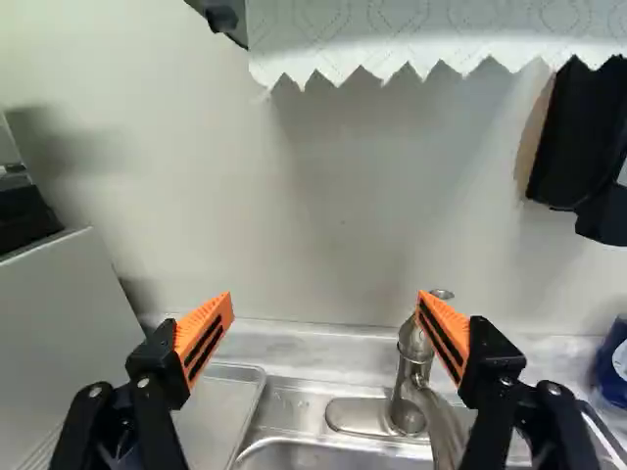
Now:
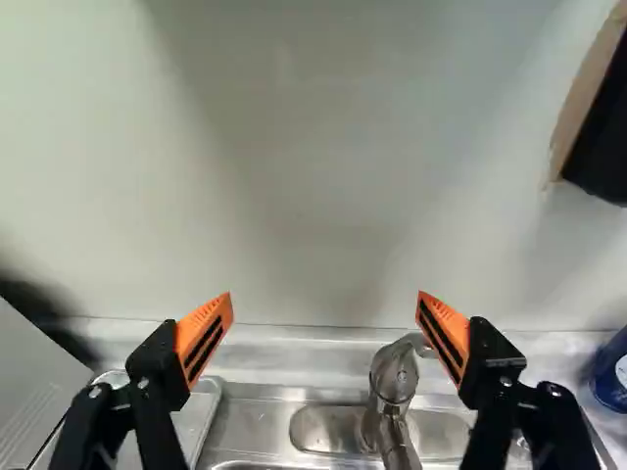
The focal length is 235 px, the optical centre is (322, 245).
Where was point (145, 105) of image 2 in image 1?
[258, 152]
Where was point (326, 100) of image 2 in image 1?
[368, 151]
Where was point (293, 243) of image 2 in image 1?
[337, 246]
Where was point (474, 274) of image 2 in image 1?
[476, 275]
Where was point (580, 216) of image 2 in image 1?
[549, 227]
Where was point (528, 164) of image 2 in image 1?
[502, 190]
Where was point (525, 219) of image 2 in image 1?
[508, 229]
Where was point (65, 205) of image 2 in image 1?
[180, 215]
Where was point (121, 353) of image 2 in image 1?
hidden
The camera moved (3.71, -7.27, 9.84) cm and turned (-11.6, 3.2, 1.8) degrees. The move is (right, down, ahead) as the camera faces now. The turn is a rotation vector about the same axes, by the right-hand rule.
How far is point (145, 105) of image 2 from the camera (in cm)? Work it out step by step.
Match in image 1: (258, 152)
Lens distortion: small
Without the rotation = (258, 152) rotated by (11.6, -3.2, -1.8) degrees = (231, 91)
Parallax in x = 231 - 145 = 86 px
Pixels from centre = 231 - 322 = -91 px
Depth = (focal length · move right - pixels from centre · move ahead) / parallax = (235 · 3.71 - (-91) · 9.84) / 86 = (871.85 - (-895.44)) / 86 = 1767.29 / 86 = 20.5 cm
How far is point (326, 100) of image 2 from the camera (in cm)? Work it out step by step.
Match in image 1: (368, 151)
Lens distortion: small
Without the rotation = (368, 151) rotated by (11.6, -3.2, -1.8) degrees = (355, 90)
Parallax in x = 355 - 326 = 29 px
Pixels from centre = 355 - 322 = 33 px
Depth = (focal length · move right - pixels from centre · move ahead) / parallax = (235 · 3.71 - 33 · 9.84) / 29 = (871.85 - 324.72) / 29 = 547.13 / 29 = 18.9 cm
